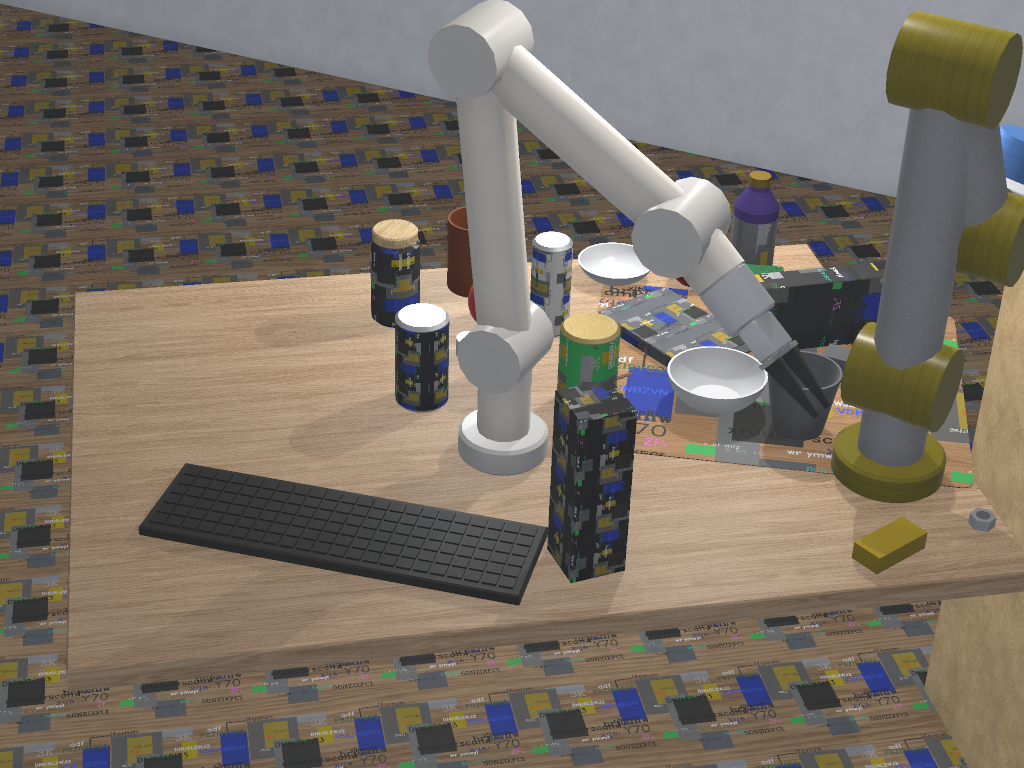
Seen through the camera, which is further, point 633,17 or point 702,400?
point 633,17

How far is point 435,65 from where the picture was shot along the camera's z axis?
1.884 meters

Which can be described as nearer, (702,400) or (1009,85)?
(1009,85)

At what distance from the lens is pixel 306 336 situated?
2.367 metres

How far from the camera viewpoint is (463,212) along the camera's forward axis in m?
2.474

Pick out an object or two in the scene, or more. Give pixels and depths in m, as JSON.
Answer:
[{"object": "box", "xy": [825, 302], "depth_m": 2.344}, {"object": "keyboard", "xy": [348, 533], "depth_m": 1.978}]

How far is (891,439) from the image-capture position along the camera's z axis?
6.785 ft

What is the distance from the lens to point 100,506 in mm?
2036

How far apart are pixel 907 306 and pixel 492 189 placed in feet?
1.554

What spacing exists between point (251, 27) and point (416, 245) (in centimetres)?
337.9

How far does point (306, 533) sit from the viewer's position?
197.6cm

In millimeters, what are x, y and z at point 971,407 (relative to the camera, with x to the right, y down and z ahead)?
(1018, 52, 3986)

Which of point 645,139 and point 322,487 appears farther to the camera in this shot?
point 645,139

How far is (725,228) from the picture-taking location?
6.398 ft

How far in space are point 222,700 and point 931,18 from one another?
5.970 ft

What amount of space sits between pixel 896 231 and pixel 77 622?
964 mm

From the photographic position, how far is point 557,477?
1.921 m

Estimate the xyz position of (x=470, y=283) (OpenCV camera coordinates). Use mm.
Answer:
(-57, -137, 2456)
